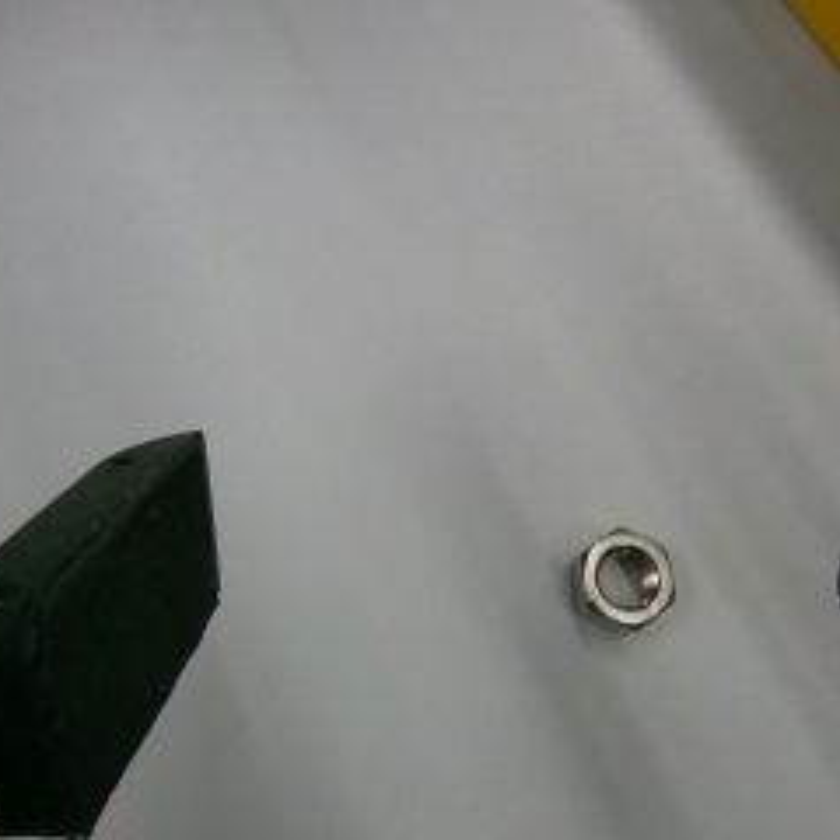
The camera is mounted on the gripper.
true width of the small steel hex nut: 2.3 cm.
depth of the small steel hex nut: 17.7 cm.
